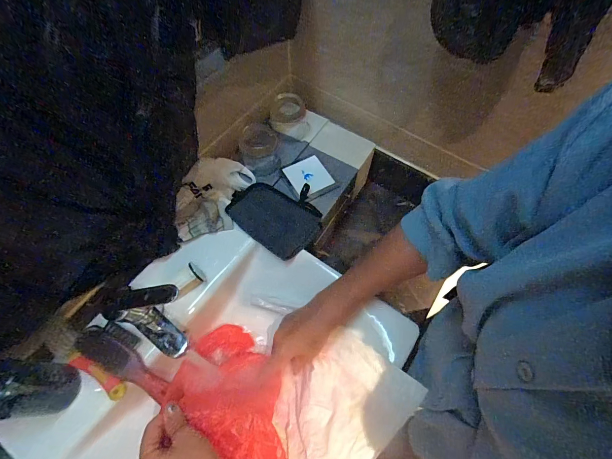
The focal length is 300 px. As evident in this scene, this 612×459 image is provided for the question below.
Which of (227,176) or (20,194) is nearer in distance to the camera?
(20,194)

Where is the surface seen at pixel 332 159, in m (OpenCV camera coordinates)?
(0.053, -0.134, 0.583)

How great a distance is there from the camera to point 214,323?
495 millimetres

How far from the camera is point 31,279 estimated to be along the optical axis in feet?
1.304

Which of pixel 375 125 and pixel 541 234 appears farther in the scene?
pixel 375 125

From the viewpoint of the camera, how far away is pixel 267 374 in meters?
0.461

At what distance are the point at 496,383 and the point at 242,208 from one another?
421 mm

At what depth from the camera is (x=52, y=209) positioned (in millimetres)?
414

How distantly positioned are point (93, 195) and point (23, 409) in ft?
0.889

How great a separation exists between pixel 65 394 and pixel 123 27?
1.522 feet

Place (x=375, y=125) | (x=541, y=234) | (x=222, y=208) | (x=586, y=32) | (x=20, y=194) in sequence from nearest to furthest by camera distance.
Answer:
1. (x=541, y=234)
2. (x=586, y=32)
3. (x=20, y=194)
4. (x=222, y=208)
5. (x=375, y=125)

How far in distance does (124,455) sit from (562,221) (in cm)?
55.1

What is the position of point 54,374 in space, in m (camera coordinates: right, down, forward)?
(-0.314, 0.182, 0.382)

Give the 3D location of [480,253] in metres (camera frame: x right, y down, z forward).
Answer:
(0.182, 0.025, 0.309)

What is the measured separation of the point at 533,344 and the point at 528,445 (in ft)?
0.204

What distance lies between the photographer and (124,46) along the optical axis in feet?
1.320

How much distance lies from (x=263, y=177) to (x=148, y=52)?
23.6cm

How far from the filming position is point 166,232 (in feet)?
1.603

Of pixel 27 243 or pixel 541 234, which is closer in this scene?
pixel 541 234

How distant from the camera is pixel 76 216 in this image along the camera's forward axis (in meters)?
0.429

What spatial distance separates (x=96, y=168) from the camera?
17.06 inches

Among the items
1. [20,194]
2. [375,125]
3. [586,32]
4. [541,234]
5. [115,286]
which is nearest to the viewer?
[541,234]

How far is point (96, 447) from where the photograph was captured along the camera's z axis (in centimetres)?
38.6
